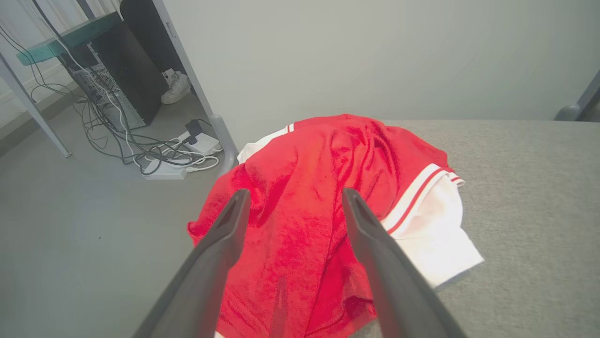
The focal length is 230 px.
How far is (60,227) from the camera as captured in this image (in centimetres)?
80.3

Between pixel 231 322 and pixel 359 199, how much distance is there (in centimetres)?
15.3

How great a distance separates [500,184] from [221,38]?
23.95 inches

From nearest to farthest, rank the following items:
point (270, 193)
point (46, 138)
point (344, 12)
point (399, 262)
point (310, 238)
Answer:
point (399, 262)
point (310, 238)
point (270, 193)
point (344, 12)
point (46, 138)

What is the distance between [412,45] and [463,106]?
0.208 meters

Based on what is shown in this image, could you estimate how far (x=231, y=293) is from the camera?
0.602 ft

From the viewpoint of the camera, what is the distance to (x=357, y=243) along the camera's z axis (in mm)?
83

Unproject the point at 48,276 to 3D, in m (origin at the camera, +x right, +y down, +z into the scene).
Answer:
(-0.799, 0.313, 0.672)

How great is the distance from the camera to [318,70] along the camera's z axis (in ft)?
1.836

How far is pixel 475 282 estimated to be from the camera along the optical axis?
0.180 meters

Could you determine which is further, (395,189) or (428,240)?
(395,189)

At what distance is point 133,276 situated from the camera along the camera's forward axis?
0.630m

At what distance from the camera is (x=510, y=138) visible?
0.290m

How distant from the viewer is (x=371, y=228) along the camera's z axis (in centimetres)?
8.0

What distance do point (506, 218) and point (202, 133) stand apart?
1056 millimetres

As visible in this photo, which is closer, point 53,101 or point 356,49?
point 356,49

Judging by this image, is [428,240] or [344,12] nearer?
[428,240]

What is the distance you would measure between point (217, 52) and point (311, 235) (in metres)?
0.574

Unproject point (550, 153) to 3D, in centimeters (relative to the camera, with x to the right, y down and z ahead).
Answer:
(29.2, -2.8, 25.6)

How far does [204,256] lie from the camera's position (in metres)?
0.070

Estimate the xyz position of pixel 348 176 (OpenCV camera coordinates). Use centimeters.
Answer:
(4.2, -0.1, 20.4)

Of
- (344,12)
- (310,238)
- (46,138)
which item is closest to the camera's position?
(310,238)

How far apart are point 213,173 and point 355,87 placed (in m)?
0.586
